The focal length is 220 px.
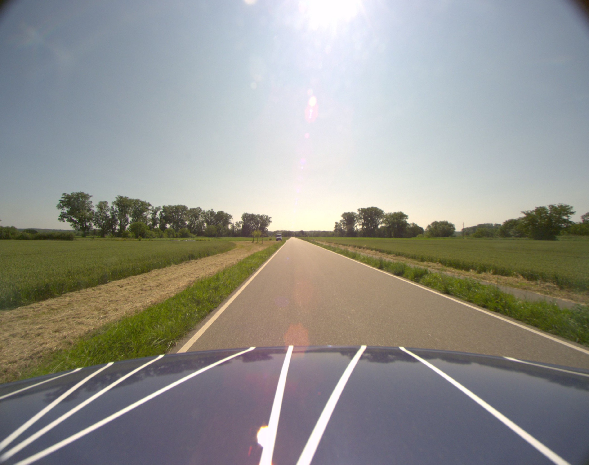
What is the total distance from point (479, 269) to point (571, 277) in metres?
3.18

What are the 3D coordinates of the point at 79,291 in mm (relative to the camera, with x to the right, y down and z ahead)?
(-8112, 2205, 7937)

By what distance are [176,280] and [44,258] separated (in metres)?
14.2

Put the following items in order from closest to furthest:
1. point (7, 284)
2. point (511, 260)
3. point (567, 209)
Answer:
point (7, 284), point (511, 260), point (567, 209)

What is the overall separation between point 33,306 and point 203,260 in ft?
39.0

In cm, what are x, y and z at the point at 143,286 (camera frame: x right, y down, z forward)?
(-615, 221, 863)

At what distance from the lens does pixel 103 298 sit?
24.2ft

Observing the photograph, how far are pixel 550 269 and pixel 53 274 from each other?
71.9 ft

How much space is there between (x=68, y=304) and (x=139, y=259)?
7.00 meters

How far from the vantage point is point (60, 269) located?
10.4 metres

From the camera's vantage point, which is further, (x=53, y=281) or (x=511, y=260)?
(x=511, y=260)

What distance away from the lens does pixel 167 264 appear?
14.0 m

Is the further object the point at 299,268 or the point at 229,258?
the point at 229,258

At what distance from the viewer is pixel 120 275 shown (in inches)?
392

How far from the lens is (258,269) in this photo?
10.9m

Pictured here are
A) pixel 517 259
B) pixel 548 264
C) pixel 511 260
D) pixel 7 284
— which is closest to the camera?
pixel 7 284

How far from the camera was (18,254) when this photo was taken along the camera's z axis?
1807cm

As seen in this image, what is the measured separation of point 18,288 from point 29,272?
4.52m

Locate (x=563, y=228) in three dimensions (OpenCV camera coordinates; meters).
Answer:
(90.95, -1.15, 74.54)

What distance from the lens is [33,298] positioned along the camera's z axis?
6500 mm

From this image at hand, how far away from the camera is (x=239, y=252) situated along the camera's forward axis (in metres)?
27.8

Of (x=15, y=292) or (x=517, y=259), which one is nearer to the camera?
(x=15, y=292)

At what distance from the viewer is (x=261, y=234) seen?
60.4 m
